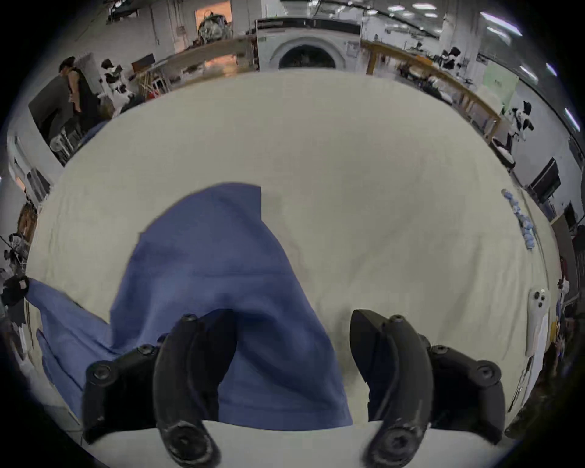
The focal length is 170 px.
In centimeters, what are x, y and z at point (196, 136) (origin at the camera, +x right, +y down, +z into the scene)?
(-14.7, -15.0, 21.3)

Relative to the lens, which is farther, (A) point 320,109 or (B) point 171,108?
(B) point 171,108

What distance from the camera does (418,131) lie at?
0.765 ft

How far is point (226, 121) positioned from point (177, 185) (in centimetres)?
14.1

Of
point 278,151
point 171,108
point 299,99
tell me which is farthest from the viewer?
point 171,108

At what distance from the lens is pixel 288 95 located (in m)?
0.273

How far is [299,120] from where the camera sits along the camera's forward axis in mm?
222

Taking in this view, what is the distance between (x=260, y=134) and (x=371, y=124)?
177mm

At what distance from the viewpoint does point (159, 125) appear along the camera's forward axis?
0.256 meters

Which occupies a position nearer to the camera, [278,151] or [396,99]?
[278,151]

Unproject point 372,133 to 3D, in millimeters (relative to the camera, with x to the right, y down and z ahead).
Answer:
(119, -150, 213)

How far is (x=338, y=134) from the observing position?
0.206 m

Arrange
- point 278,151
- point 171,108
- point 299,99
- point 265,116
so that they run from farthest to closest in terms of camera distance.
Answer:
1. point 171,108
2. point 299,99
3. point 265,116
4. point 278,151

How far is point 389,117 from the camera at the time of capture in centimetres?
24.4

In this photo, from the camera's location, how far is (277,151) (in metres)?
0.190

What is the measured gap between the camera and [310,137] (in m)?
0.201

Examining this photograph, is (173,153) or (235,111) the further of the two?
(235,111)

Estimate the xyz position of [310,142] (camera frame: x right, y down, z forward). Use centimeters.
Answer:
(2.2, -11.4, 19.6)

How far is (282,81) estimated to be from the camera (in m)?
0.328

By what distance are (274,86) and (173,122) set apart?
243mm

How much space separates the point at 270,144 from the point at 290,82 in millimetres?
300

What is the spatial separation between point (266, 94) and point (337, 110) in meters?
0.158

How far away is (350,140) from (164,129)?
34.8 cm
